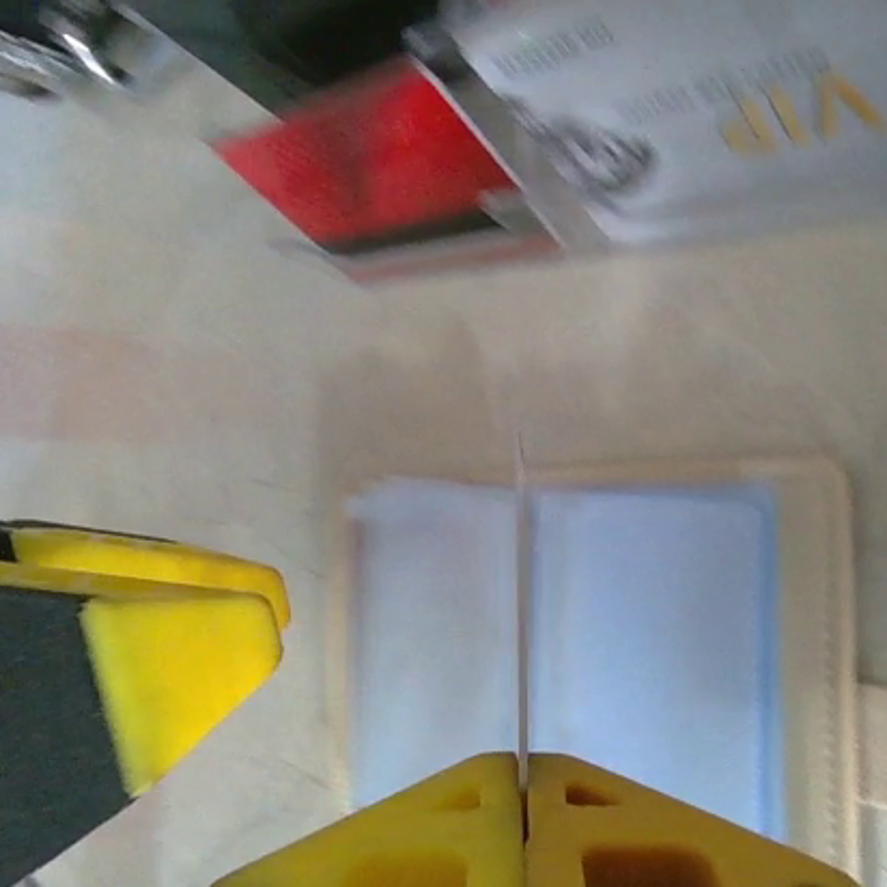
- Someone who gets it wrong says the whitish VIP card at (801, 85) is on which side of the gripper in the camera view, left or right?
- Left
- Suppose a hand presses on the camera-view right side of the tan backing and shoves it sideways; will the tan backing go toward the gripper or away from the gripper?
- Toward the gripper
- If you kept only the pixel columns with index below width / 2, would the whitish VIP card at (801, 85) still be visible?
- No
- If I exchange the positions of the red card at (397, 156) and the tan backing, which way does the red card at (397, 156) travel in this photo, left or right?
- Right
- If someone said the red card at (397, 156) is nearer the camera than the whitish VIP card at (801, 85), would they be right or wrong?
- Wrong
- When painting this scene from back to front, would the red card at (397, 156) be painted after the whitish VIP card at (801, 85)?
- No
